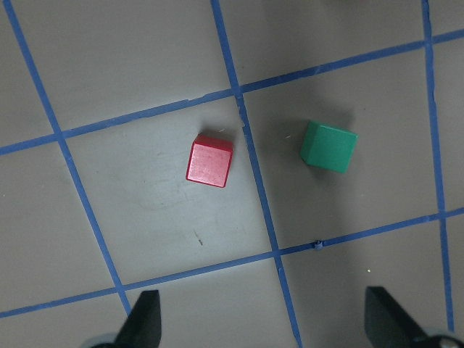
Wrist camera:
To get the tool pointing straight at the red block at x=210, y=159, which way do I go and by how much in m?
0.042 metres to the left, 0.048 metres up.
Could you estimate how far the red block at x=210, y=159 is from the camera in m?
0.399 metres.
